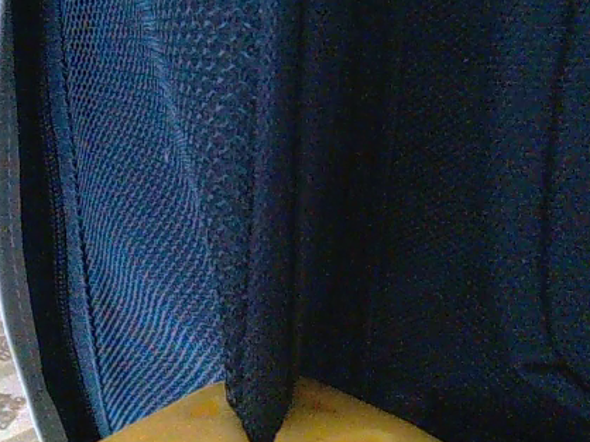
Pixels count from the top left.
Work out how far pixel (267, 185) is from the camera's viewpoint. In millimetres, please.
around 68 mm
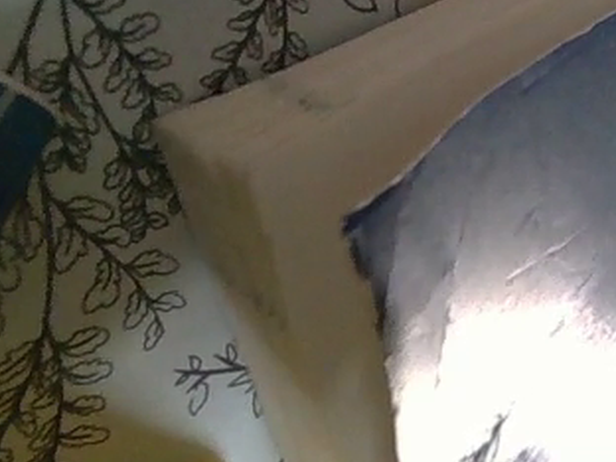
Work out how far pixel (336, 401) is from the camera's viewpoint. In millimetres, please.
around 78 mm
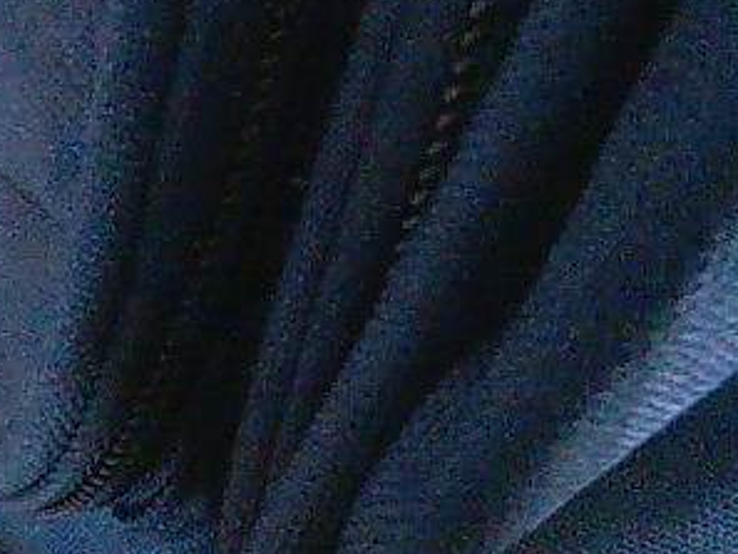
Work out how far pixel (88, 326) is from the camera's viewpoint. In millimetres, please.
around 91 mm
